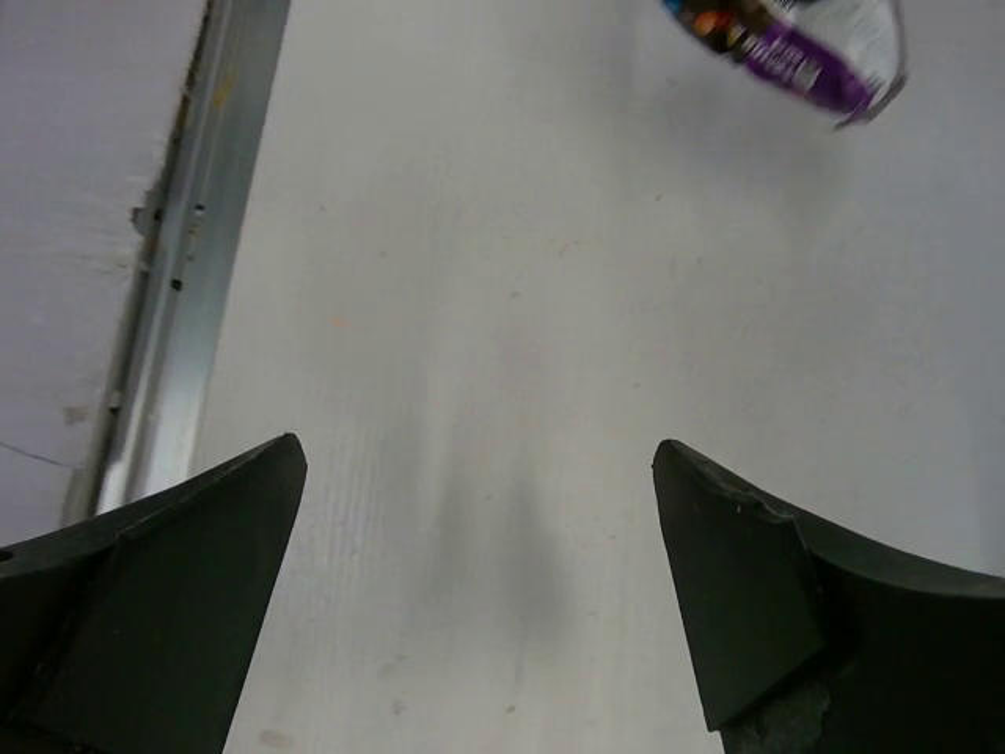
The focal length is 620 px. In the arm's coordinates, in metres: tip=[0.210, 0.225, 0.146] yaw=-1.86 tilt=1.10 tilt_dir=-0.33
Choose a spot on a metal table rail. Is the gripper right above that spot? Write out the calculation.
Metal table rail: at (173, 267)
Spot straight below the gripper: (469, 484)
Error right in the picture ≈ -0.144 m
Error up in the picture ≈ 0.101 m
Picture right, in the arm's axes = (cos(yaw), sin(yaw)) = (cos(-1.86), sin(-1.86)) = (-0.285, -0.958)
Picture up, in the arm's axes = (-sin(yaw), cos(yaw)) = (0.958, -0.285)
Move = error right · picture right + error up · picture up = -0.144 · (-0.285, -0.958) + 0.101 · (0.958, -0.285) = (0.138, 0.109) m
Target = tip + move = (0.210, 0.225) + (0.138, 0.109) = (0.348, 0.334) m
Distance to move = √(0.138² + 0.109²) = 0.176 m
Lined up (within 0.02 m)? 0.176 ≥ 0.02, so no
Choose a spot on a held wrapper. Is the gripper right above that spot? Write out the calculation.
Held wrapper: at (798, 51)
Spot straight below the gripper: (469, 484)
Error right in the picture ≈ 0.120 m
Error up in the picture ≈ 0.158 m
Picture right, in the arm's axes = (cos(yaw), sin(yaw)) = (cos(-1.86), sin(-1.86)) = (-0.285, -0.958)
Picture up, in the arm's axes = (-sin(yaw), cos(yaw)) = (0.958, -0.285)
Move = error right · picture right + error up · picture up = 0.120 · (-0.285, -0.958) + 0.158 · (0.958, -0.285) = (0.117, -0.160) m
Target = tip + move = (0.210, 0.225) + (0.117, -0.160) = (0.327, 0.065) m
Distance to move = √(0.117² + (-0.160)²) = 0.198 m
Lined up (within 0.02 m)? 0.198 ≥ 0.02, so no
